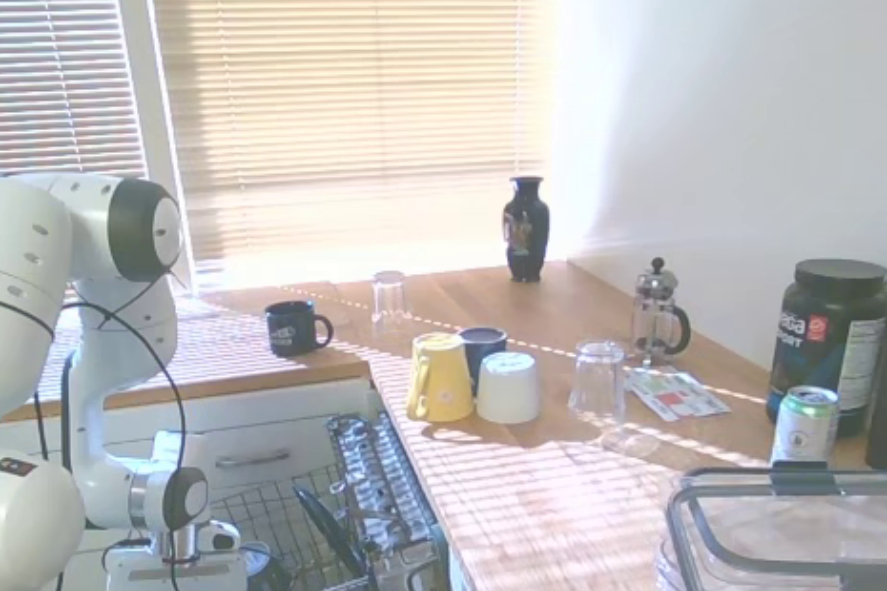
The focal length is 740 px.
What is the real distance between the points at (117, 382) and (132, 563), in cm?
31.8
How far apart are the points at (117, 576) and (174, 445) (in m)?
0.210
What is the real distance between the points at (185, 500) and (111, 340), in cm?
24.2
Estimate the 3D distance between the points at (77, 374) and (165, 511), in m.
0.206
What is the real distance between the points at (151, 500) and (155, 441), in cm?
12.3
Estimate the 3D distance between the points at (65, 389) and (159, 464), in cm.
15.5
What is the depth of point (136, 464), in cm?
99.0
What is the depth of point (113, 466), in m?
0.985
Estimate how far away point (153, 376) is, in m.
0.895
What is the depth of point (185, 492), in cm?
97.6
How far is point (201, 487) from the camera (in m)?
1.021
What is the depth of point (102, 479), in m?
0.968
